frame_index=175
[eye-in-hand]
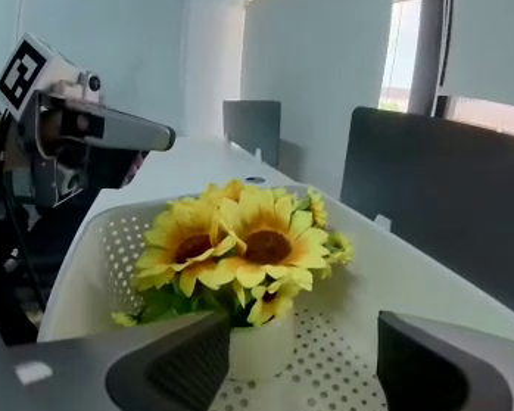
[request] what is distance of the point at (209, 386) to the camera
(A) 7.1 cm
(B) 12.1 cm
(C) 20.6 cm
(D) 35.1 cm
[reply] (A) 7.1 cm
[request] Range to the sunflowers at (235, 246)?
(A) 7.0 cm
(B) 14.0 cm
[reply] (B) 14.0 cm
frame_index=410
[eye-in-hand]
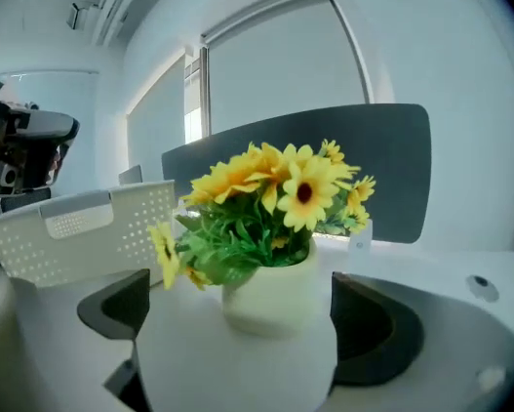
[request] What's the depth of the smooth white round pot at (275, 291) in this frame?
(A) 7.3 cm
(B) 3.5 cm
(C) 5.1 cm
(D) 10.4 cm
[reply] (D) 10.4 cm
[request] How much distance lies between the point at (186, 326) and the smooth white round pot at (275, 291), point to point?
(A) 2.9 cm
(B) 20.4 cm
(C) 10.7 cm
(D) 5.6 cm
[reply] (C) 10.7 cm
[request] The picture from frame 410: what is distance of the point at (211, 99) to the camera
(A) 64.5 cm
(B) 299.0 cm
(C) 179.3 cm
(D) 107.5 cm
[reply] (A) 64.5 cm
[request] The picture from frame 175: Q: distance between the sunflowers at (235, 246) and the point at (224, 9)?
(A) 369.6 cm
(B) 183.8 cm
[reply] (B) 183.8 cm
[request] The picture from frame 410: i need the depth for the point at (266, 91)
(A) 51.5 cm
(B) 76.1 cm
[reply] (A) 51.5 cm
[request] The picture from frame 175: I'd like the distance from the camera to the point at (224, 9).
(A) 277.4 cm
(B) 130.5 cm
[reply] (B) 130.5 cm
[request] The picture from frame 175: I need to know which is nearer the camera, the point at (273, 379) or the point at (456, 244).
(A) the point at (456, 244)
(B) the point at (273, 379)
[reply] (B) the point at (273, 379)
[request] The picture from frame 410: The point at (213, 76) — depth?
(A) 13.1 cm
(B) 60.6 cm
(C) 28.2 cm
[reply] (B) 60.6 cm
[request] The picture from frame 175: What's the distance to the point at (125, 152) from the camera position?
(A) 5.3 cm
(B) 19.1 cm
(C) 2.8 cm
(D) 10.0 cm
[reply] (B) 19.1 cm
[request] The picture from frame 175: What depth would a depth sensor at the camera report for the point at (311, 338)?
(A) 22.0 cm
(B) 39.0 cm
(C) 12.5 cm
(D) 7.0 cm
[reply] (A) 22.0 cm
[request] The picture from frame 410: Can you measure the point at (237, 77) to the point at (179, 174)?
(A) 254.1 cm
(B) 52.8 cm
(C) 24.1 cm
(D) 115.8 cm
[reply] (B) 52.8 cm
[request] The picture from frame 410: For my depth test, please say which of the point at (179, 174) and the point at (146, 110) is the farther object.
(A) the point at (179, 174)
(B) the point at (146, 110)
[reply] (B) the point at (146, 110)
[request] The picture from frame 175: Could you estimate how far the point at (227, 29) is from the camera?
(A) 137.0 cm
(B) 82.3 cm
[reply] (A) 137.0 cm
